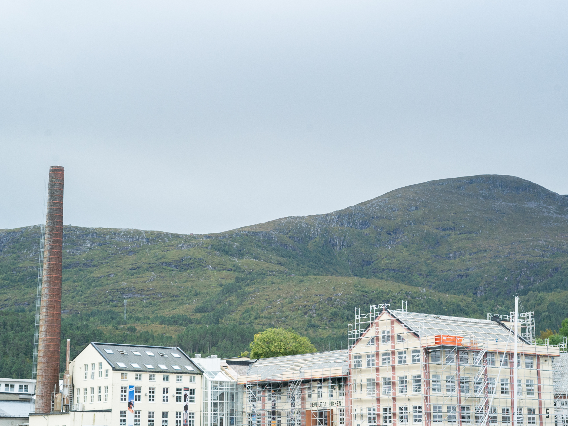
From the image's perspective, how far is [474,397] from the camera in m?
79.6

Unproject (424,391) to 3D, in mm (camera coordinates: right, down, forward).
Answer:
(14137, 18076, 77546)

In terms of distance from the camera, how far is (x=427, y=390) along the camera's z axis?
7786cm

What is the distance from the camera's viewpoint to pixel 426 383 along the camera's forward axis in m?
78.1

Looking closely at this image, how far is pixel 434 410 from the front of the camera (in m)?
77.9

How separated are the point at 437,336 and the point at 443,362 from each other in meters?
3.06

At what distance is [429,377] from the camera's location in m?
78.1

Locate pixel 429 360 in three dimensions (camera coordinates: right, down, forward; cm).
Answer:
(1492, 1518, 7898)

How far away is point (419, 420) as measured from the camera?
78.2m

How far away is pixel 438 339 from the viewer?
253 ft

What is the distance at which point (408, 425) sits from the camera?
78922 millimetres

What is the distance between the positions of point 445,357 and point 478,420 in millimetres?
7456

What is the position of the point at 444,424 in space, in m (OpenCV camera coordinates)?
(16.14, 21.27, 77.22)

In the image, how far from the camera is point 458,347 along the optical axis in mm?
78598
